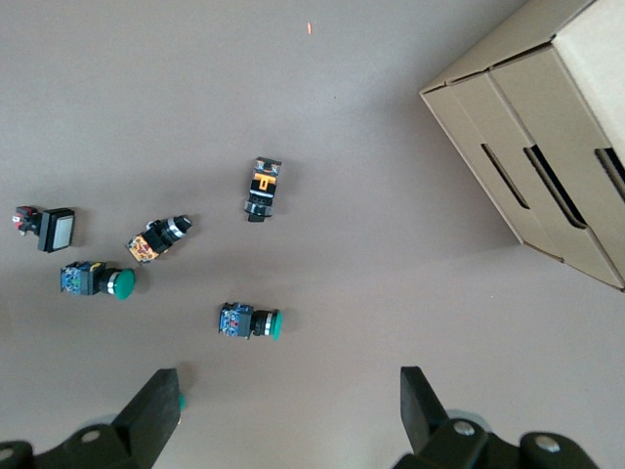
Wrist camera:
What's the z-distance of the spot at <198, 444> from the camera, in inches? 22.0 in.
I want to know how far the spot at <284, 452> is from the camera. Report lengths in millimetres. 569 mm.
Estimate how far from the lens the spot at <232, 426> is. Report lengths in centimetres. 55.3 cm.
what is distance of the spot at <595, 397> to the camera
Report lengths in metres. 0.562 m.
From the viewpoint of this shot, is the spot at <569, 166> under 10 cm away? No.
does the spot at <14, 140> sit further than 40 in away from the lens No.
